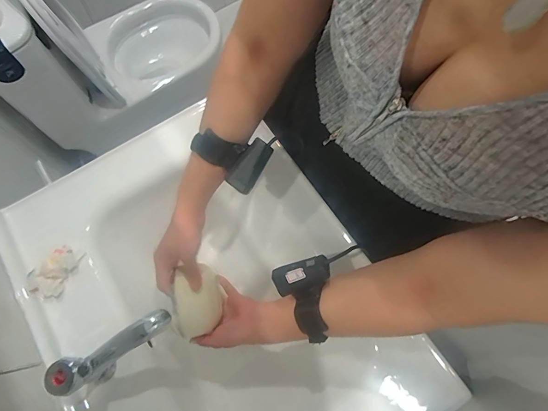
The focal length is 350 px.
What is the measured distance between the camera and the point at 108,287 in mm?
539

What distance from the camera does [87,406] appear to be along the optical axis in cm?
46.3

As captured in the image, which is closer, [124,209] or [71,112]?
[124,209]

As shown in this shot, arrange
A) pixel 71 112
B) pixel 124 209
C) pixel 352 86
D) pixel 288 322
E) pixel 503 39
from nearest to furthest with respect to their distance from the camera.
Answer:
pixel 503 39 → pixel 352 86 → pixel 288 322 → pixel 124 209 → pixel 71 112

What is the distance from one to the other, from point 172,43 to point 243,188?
1097 millimetres

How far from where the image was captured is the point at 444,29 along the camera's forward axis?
23.2cm

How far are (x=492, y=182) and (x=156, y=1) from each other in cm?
134.5

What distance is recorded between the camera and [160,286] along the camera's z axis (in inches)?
18.99

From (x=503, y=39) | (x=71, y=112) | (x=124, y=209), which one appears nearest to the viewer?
(x=503, y=39)

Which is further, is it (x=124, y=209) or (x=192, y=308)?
(x=124, y=209)

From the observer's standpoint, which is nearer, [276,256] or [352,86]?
[352,86]

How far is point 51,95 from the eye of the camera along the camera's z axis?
91.1 cm

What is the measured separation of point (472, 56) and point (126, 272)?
528 mm

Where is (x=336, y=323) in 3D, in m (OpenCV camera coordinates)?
(0.071, 0.136, 0.415)

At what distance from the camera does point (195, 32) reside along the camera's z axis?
135.4cm

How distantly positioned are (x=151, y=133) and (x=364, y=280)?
42.7cm

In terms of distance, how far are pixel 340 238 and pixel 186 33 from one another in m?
1.133

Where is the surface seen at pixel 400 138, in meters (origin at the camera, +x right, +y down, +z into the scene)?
(0.093, -0.049, 0.271)

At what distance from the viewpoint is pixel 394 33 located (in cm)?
24.0

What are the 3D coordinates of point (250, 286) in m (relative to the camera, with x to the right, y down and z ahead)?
(-0.044, 0.146, 0.639)

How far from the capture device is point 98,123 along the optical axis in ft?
3.454

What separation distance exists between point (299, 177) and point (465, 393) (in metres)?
0.377

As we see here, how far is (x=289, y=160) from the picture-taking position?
589 mm
